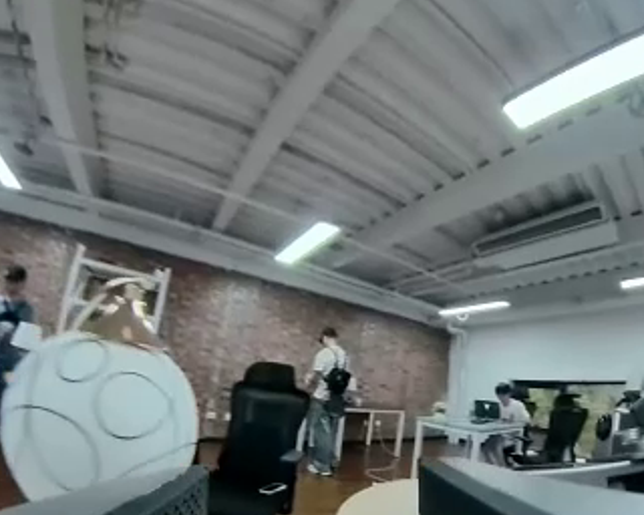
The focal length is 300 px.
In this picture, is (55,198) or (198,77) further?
(55,198)

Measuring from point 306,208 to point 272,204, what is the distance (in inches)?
16.34

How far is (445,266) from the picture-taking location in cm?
449.2

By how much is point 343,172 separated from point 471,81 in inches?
56.62

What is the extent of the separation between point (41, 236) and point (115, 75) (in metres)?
2.425

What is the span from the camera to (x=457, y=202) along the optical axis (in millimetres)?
2754

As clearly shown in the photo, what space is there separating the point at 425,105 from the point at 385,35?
62.8 cm

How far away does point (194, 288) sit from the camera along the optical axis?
152.79 inches

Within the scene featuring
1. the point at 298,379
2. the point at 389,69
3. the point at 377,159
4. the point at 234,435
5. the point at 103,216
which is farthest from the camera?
the point at 298,379

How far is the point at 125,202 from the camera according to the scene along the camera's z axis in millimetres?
3764

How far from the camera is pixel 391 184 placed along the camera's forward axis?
3.050 metres

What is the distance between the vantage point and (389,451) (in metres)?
4.158

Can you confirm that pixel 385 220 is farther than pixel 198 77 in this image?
Yes

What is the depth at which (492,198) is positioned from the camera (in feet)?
8.059

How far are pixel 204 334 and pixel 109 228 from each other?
186.5 cm

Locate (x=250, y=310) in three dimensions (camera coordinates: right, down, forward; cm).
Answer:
(-102.5, 74.7, 420.6)

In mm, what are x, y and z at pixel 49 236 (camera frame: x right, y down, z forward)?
(-3385, -398, 3064)

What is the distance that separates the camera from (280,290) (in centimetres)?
454.4

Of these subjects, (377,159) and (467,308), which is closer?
(377,159)

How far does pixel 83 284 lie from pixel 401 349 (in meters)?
5.281

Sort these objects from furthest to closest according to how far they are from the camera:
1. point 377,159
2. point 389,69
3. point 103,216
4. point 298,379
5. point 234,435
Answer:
1. point 298,379
2. point 103,216
3. point 377,159
4. point 389,69
5. point 234,435

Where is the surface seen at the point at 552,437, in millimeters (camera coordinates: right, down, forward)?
(2289, 1665, 2206)

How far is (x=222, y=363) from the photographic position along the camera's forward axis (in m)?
3.789
